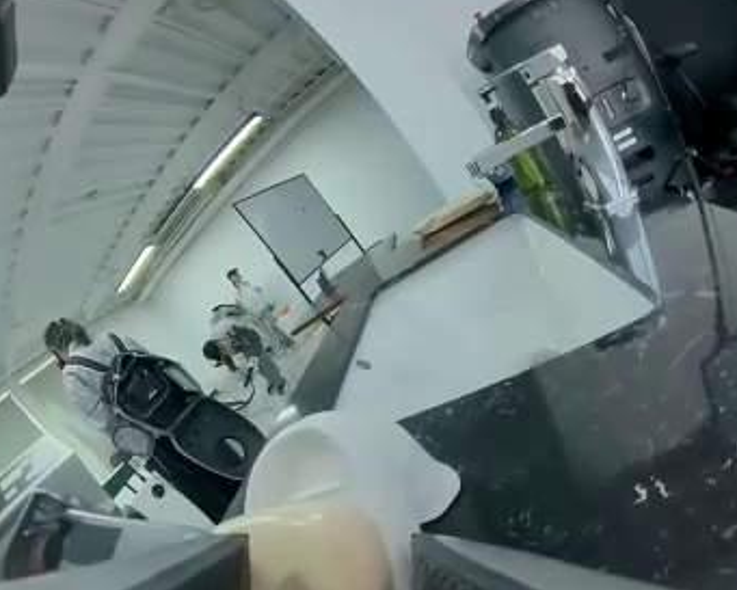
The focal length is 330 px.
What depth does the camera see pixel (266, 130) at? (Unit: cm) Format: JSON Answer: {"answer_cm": 405.7}
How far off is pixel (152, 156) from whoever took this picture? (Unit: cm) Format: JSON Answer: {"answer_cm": 306.9}
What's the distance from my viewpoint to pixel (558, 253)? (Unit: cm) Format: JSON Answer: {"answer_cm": 36.4}
